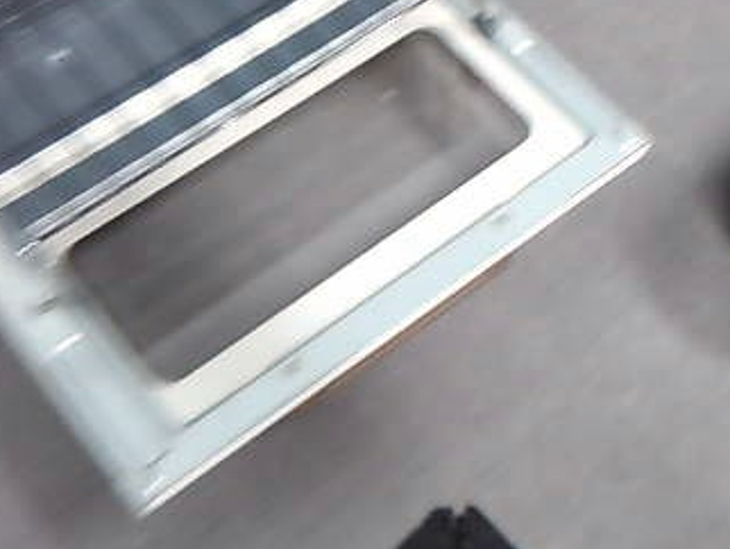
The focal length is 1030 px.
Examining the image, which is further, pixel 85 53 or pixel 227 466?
pixel 85 53

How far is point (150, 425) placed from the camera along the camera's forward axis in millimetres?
442

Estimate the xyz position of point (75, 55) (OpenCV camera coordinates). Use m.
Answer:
(-0.149, -0.113, 0.560)

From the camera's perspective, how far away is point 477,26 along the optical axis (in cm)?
54.2

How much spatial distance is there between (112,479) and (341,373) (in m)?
0.12

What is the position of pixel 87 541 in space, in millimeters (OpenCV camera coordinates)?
(-124, 120, 469)

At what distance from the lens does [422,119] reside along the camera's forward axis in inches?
22.14

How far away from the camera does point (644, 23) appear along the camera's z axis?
58.4 cm

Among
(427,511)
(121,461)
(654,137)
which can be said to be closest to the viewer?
(121,461)

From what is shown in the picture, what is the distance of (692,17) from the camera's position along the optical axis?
58.5 cm

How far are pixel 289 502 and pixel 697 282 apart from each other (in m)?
0.23

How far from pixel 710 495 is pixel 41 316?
1.028 ft

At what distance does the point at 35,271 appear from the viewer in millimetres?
483

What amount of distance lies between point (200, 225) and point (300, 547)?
0.575ft

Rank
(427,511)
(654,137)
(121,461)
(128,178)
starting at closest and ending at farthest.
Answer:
(121,461) < (427,511) < (128,178) < (654,137)

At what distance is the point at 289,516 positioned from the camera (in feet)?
1.54

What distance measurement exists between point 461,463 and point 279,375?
0.317 feet

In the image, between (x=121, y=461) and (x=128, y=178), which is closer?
(x=121, y=461)

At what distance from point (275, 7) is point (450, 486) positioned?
271 mm

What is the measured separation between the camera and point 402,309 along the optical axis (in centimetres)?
46.1

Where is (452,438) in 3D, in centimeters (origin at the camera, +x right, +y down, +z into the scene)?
(4.1, 7.8, 48.1)

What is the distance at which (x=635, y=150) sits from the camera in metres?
0.49

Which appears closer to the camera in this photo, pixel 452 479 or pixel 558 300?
pixel 452 479
